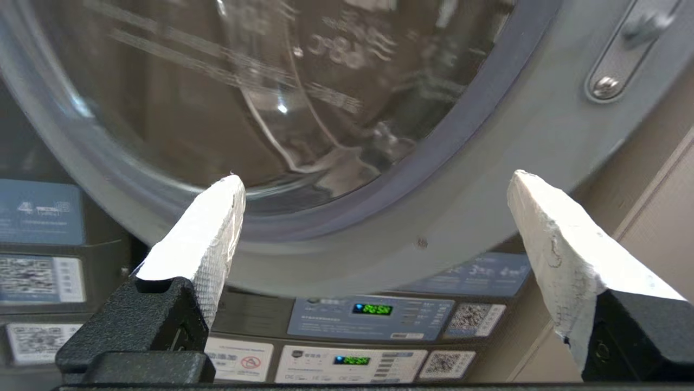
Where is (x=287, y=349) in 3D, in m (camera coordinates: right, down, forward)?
(-0.105, 0.268, 0.616)

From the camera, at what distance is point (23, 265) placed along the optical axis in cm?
48.3

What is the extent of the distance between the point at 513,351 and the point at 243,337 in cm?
57.5

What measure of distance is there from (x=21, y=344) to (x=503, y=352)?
0.898 metres

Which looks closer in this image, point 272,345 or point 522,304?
point 272,345

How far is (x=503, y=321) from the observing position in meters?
0.701

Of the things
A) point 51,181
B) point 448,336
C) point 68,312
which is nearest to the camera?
point 51,181

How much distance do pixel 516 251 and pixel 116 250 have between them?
63.0cm

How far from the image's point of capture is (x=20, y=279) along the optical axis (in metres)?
0.494

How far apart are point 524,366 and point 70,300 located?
2.843 ft

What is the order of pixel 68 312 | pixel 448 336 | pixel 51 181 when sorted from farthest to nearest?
1. pixel 448 336
2. pixel 68 312
3. pixel 51 181

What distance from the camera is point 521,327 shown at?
0.750 metres

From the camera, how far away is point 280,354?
2.040 ft

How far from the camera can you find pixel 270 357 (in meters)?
0.622

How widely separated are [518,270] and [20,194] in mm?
746

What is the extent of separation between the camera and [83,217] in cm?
47.0

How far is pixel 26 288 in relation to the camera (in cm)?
50.2

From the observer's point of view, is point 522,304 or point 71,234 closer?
point 71,234

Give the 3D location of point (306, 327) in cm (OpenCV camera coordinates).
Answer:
(-7.0, 22.1, 59.5)

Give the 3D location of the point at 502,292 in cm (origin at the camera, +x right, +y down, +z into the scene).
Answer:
(28.5, 17.8, 64.5)

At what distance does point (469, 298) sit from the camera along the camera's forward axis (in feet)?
2.076

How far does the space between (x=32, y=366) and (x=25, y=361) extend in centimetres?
1.4

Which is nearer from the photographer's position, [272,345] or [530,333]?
[272,345]
